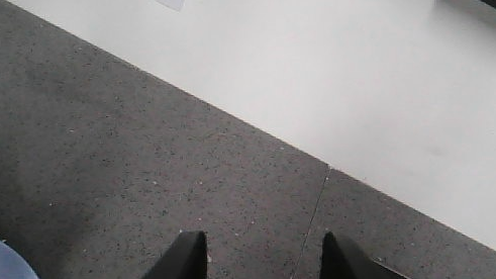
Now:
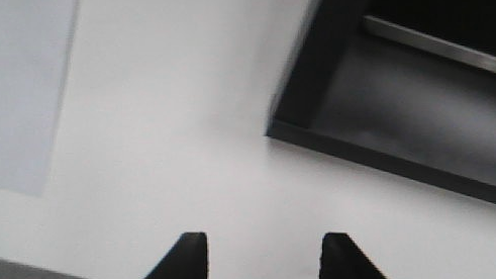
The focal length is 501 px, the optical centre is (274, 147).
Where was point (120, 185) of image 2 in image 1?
[261, 15]
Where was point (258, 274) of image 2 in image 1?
[380, 140]
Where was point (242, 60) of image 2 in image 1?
out of view
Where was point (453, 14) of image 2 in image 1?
out of view
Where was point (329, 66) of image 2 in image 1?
out of view
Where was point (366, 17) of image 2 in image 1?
out of view
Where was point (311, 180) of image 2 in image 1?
[476, 51]
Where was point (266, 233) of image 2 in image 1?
[402, 100]
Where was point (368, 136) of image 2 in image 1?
out of view
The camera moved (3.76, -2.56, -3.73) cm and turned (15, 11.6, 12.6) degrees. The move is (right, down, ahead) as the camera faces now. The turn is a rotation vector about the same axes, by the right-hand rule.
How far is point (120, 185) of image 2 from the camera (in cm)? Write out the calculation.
In image 1: (261, 15)
Lens distortion: small
With the camera's turn undone = (261, 15) rotated by (-15, -11.6, -12.6) degrees = (145, 164)
Shift in x = 145 - 120 = 25 px
Pixels from centre = 145 - 274 = -129 px
Depth = (focal length · move right - pixels from centre · move ahead) / shift = (501 · 3.76 - (-129) · (-3.73)) / 25 = (1883.76 - 481.17) / 25 = 1402.59 / 25 = 56.1 cm
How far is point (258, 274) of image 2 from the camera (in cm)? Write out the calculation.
In image 1: (380, 140)
Lens distortion: small
With the camera's turn undone = (380, 140) rotated by (-15, -11.6, -12.6) degrees = (289, 260)
Shift in x = 289 - 258 = 31 px
Pixels from centre = 289 - 274 = 15 px
Depth = (focal length · move right - pixels from centre · move ahead) / shift = (501 · 3.76 - 15 · (-3.73)) / 31 = (1883.76 - (-55.95)) / 31 = 1939.71 / 31 = 62.6 cm
